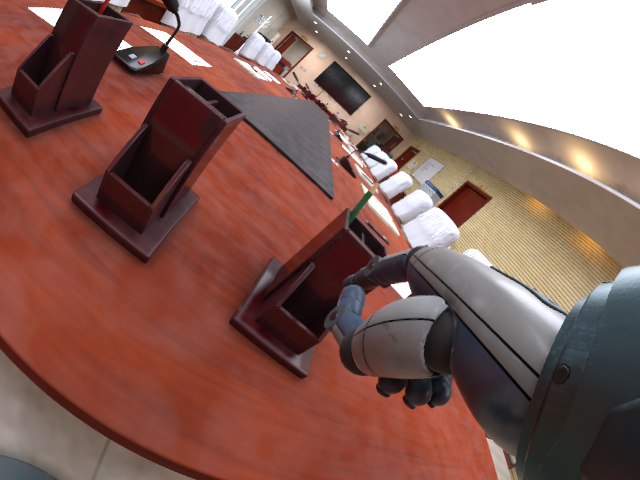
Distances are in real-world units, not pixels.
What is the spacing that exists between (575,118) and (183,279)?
3186 mm

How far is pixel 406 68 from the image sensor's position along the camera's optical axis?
494.9 cm

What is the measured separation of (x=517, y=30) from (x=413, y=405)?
9.650 feet

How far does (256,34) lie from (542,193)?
4.945 m

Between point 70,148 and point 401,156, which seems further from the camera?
point 401,156

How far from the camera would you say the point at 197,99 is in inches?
7.19

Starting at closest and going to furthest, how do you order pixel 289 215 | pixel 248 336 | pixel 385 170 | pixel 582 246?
1. pixel 248 336
2. pixel 289 215
3. pixel 582 246
4. pixel 385 170

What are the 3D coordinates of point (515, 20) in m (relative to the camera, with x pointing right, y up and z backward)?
(1.706, 1.915, -1.355)

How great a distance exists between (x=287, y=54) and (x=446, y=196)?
11220 millimetres

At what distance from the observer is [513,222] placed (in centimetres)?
373.4

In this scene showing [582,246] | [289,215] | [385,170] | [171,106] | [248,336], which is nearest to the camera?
[171,106]

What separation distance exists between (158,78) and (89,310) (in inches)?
22.03

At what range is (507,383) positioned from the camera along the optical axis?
0.141 feet

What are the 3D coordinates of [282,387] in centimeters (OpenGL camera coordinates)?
(-3.6, -14.1, -23.1)

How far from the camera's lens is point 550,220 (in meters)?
3.093

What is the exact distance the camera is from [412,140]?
987.3 centimetres

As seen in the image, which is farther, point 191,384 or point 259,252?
point 259,252

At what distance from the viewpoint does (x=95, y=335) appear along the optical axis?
132mm

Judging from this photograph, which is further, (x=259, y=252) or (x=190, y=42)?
(x=190, y=42)

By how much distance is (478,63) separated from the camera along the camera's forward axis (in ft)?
8.260

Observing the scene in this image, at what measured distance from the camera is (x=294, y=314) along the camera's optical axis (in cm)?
28.5

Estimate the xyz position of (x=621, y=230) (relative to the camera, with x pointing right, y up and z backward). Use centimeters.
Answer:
(304.1, 9.6, -149.8)

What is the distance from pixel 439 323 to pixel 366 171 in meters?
2.607
